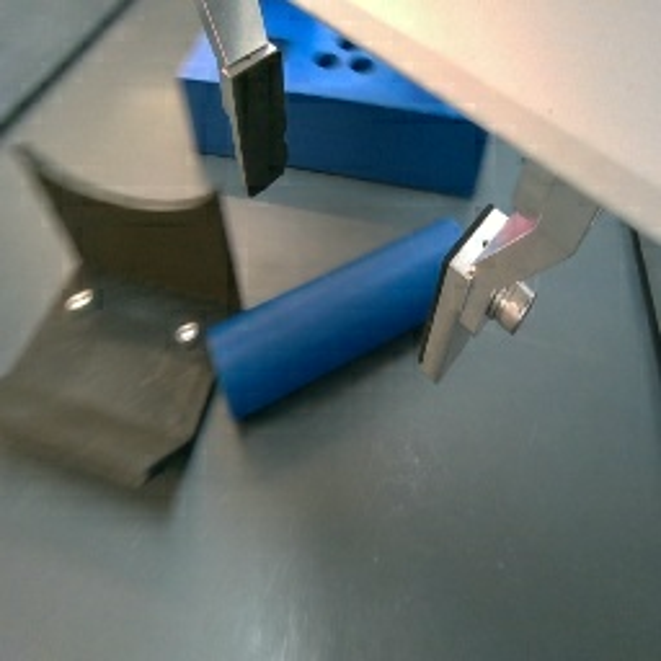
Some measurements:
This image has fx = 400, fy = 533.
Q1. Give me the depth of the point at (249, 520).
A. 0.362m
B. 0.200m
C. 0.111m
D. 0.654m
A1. B. 0.200m

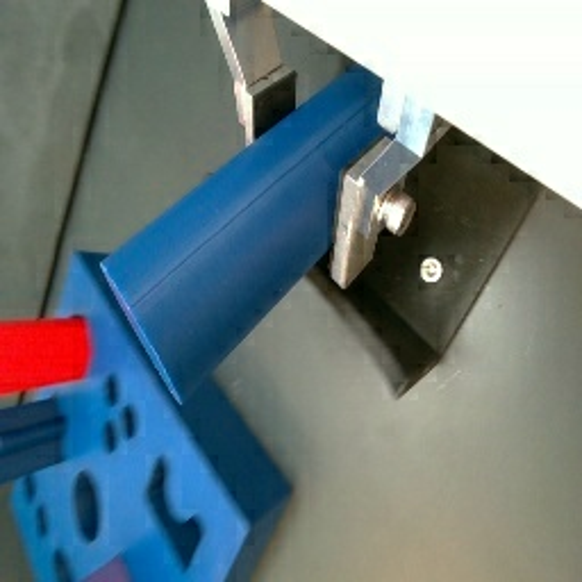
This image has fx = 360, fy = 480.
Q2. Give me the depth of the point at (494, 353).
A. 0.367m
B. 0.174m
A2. B. 0.174m

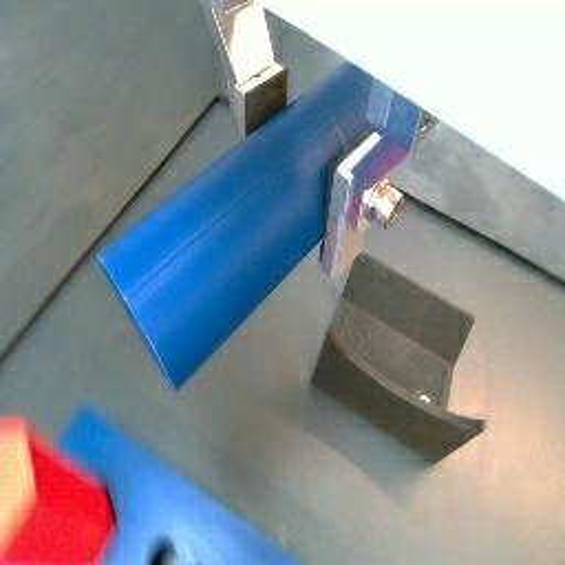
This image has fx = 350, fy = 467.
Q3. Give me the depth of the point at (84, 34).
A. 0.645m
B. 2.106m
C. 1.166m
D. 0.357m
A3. D. 0.357m

